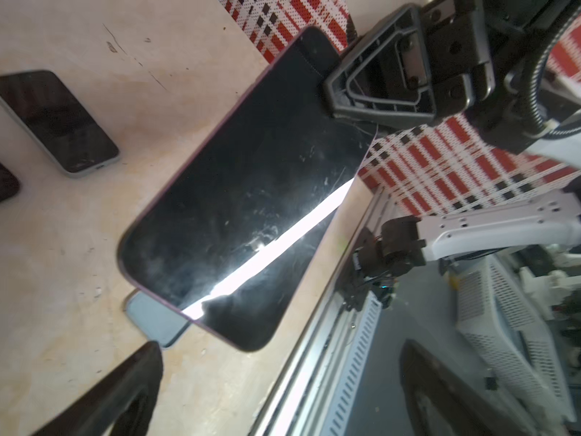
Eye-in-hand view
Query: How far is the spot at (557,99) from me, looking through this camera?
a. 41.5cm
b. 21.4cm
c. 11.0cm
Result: b. 21.4cm
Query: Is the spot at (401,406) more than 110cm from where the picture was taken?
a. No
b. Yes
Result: a. No
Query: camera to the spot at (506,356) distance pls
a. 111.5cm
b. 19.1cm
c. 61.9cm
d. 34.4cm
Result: c. 61.9cm
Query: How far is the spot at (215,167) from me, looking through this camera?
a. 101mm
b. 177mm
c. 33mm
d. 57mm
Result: a. 101mm
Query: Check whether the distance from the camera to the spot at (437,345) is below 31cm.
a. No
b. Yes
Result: a. No
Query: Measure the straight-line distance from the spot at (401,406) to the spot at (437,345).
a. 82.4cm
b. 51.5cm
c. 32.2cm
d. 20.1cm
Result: d. 20.1cm
